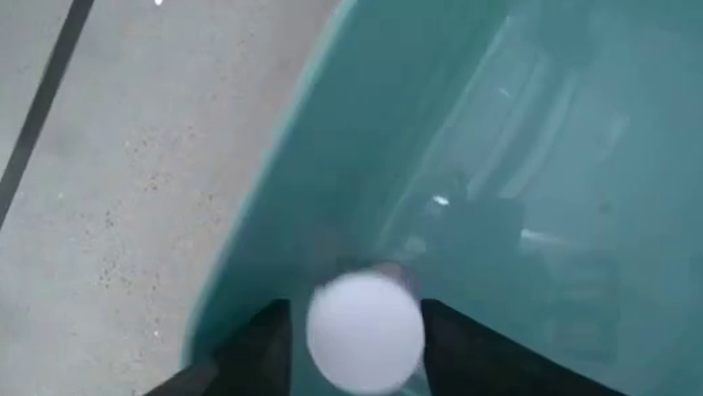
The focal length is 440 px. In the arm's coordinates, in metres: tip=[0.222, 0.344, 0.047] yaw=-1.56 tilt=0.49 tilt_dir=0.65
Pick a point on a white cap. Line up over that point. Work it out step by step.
White cap: pixel (363, 320)
Spot straight below the gripper: (358, 321)
Offset right in the picture ≈ 0.003 m
Offset up in the picture ≈ 0.001 m
Picture right, in the arm's axes = (cos(yaw), sin(yaw)) = (cos(-1.56), sin(-1.56)) = (0.011, -1.000)
Picture up, in the arm's axes = (-sin(yaw), cos(yaw)) = (1.000, 0.011)
Move = offset right · picture right + offset up · picture up = 0.003 · (0.011, -1.000) + 0.001 · (1.000, 0.011) = (0.001, -0.003) m
New position = tip + move = (0.222, 0.344) + (0.001, -0.003) = (0.223, 0.341) m
Length of the move = √(0.001² + (-0.003)²) = 0.003 m
Lined up before moving (within 0.02 m)? 0.003 < 0.02, so yes
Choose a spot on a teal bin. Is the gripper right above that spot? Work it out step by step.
Teal bin: pixel (505, 153)
Spot straight below the gripper: (358, 321)
Offset right in the picture ≈ 0.039 m
Offset up in the picture ≈ 0.050 m
Picture right, in the arm's axes = (cos(yaw), sin(yaw)) = (cos(-1.56), sin(-1.56)) = (0.011, -1.000)
Picture up, in the arm's axes = (-sin(yaw), cos(yaw)) = (1.000, 0.011)
Move = offset right · picture right + offset up · picture up = 0.039 · (0.011, -1.000) + 0.050 · (1.000, 0.011) = (0.050, -0.038) m
New position = tip + move = (0.222, 0.344) + (0.050, -0.038) = (0.272, 0.306) m
Length of the move = √(0.050² + (-0.038)²) = 0.063 m
Lined up (within 0.02 m)? 0.063 ≥ 0.02, so no
